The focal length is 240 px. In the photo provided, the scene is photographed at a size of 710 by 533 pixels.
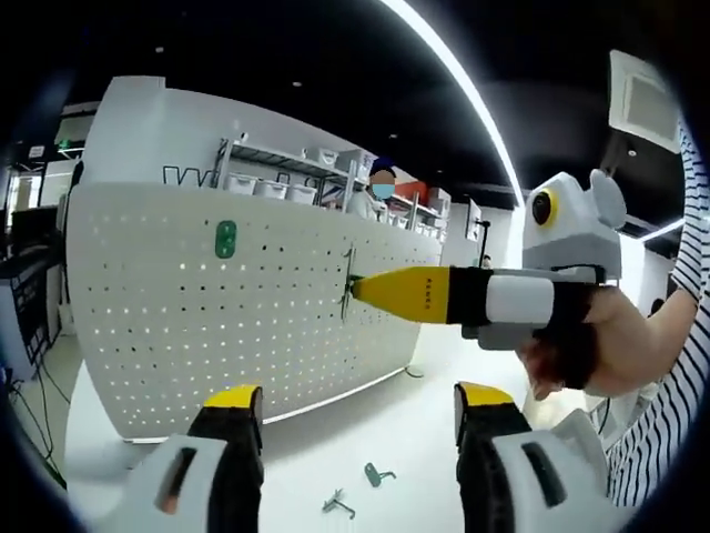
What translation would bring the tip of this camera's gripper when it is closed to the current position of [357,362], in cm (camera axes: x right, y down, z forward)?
(0.5, 12.7, 34.2)

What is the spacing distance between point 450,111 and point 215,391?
3.078 metres

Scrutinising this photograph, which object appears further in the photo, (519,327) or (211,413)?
(519,327)

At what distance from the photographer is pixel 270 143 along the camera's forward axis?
7.980 ft

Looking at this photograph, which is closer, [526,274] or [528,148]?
[526,274]

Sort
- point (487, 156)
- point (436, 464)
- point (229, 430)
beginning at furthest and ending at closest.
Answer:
point (487, 156) → point (436, 464) → point (229, 430)

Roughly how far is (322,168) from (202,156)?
4.663ft

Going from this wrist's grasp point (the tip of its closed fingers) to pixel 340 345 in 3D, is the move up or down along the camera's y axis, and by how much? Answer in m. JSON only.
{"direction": "down", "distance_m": 0.075}

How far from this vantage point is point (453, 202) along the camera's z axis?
532.0 cm

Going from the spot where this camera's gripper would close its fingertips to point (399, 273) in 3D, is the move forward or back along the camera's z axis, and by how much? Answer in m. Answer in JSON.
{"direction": "back", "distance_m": 0.018}

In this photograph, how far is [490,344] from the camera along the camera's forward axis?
10.2 centimetres

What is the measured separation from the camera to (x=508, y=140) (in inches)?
88.97

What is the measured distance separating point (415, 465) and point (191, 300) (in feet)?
1.362

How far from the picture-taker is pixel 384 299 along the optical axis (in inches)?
4.36

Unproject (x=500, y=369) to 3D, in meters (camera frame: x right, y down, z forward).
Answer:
(0.496, 0.316, 0.651)

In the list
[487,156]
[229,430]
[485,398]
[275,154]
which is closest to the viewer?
[229,430]

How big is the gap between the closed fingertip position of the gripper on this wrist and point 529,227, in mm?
154

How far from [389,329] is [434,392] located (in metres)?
0.212

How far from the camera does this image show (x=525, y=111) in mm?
1517

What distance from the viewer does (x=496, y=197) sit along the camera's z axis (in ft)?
14.684

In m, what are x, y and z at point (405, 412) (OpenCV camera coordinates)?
(0.105, 0.289, 0.435)

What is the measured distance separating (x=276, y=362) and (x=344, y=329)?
5.36 inches

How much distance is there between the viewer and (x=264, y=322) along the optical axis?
0.990ft

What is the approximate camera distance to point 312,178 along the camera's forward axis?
305.0 centimetres

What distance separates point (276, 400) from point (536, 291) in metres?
0.398

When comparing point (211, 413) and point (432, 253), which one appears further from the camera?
point (432, 253)

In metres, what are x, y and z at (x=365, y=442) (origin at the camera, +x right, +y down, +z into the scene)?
(0.016, 0.292, 0.340)
